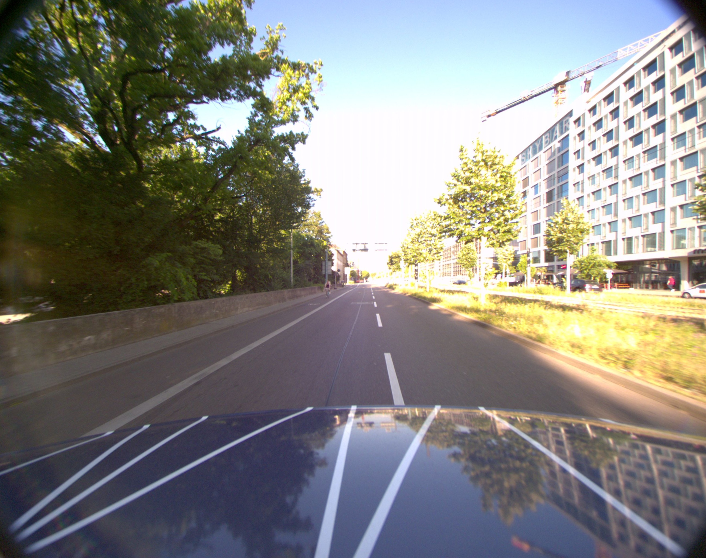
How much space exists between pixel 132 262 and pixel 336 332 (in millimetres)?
6172

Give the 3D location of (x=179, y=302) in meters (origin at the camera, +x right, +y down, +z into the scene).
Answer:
(-5.24, 0.60, 7.42)

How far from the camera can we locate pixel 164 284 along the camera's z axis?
7332mm

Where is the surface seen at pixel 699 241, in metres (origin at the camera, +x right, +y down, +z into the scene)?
(38.71, -4.51, 27.83)

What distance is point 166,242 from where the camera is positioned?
26.4 feet

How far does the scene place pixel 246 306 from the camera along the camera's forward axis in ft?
37.6

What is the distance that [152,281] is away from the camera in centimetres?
734

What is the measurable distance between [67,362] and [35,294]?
2079 millimetres

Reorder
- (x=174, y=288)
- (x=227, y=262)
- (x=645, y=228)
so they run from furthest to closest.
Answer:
(x=645, y=228), (x=227, y=262), (x=174, y=288)

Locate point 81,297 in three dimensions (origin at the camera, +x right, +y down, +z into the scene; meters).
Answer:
(-6.60, 0.38, 5.99)

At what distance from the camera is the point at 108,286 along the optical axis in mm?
6457

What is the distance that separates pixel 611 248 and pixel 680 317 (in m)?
40.2

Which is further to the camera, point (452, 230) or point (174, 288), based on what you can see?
point (452, 230)

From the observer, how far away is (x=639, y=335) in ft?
18.4

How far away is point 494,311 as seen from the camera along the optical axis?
938cm

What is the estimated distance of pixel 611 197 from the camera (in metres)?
37.8

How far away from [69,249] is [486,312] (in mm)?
12501

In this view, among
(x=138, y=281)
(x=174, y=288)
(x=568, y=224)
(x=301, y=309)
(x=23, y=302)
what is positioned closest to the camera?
(x=23, y=302)

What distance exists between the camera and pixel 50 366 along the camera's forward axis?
440 cm

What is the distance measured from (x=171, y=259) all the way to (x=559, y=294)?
77.6 feet

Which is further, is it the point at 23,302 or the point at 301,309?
the point at 301,309

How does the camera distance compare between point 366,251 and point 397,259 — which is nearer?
point 366,251

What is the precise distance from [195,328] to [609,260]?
1783 inches
